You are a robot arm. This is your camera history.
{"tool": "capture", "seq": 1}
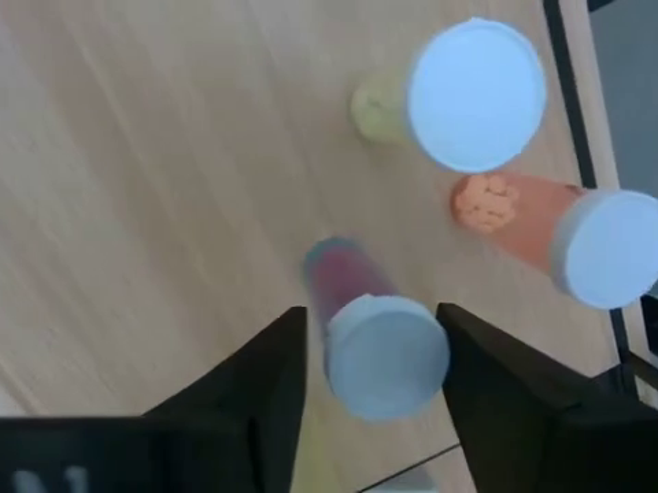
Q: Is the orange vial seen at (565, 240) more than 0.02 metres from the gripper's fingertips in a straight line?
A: yes
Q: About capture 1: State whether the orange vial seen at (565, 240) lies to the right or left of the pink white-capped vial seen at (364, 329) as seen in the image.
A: right
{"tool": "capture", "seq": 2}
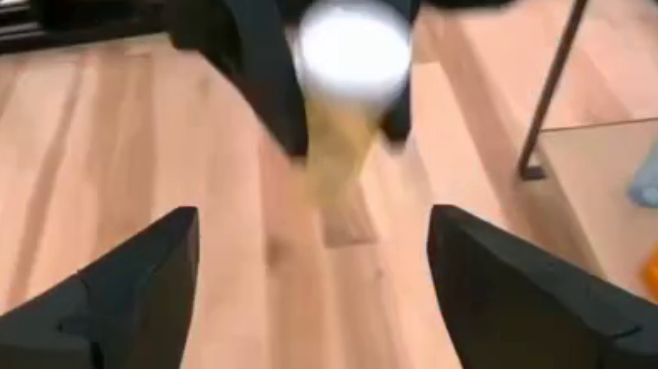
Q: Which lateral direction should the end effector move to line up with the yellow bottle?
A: right
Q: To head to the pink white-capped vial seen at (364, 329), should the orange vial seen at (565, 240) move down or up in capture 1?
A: down
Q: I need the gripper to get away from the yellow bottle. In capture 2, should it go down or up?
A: down
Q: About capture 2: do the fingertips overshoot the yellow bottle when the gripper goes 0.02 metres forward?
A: no
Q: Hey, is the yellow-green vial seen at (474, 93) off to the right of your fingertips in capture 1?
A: yes
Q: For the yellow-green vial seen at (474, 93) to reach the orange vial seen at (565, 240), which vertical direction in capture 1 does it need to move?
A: down
